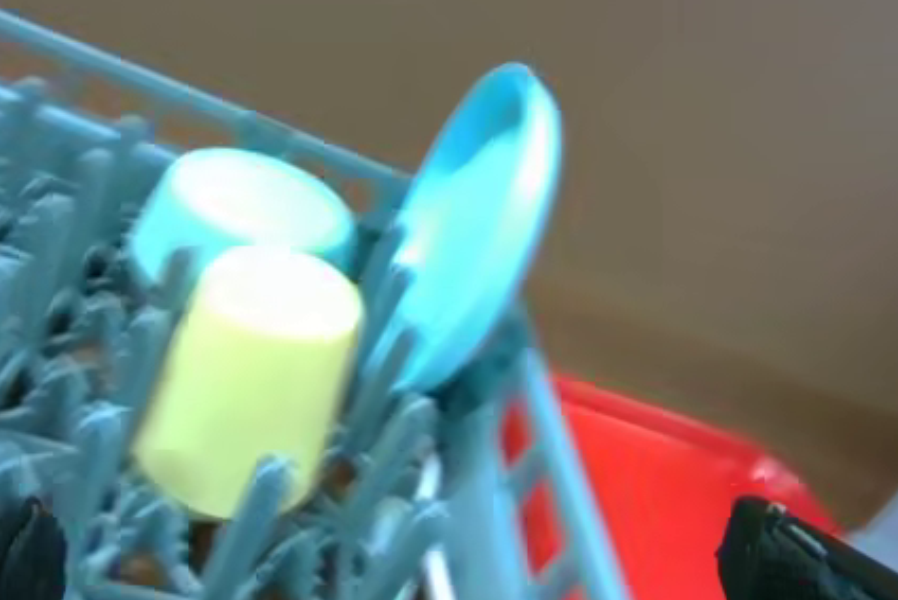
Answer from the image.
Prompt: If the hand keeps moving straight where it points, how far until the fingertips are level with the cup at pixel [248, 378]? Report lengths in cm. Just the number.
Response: 12.2

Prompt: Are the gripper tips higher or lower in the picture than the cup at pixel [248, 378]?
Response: lower

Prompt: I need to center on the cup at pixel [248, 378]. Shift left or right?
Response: left

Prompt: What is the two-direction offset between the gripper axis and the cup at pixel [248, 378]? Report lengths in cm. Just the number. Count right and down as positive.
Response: (-4.8, 5.5)

